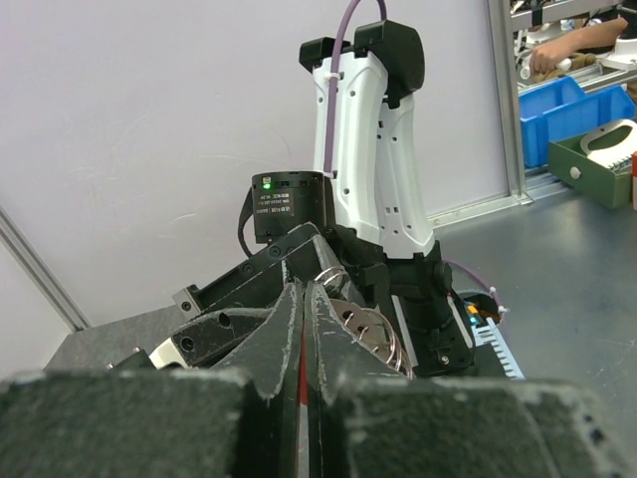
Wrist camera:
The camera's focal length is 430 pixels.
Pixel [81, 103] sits 0.77 m from the camera.
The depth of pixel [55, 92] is 0.76 m.
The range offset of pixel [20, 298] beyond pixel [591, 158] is 0.13 m.
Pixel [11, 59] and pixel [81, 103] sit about 0.13 m from each other.
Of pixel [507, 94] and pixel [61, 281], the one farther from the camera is pixel [61, 281].
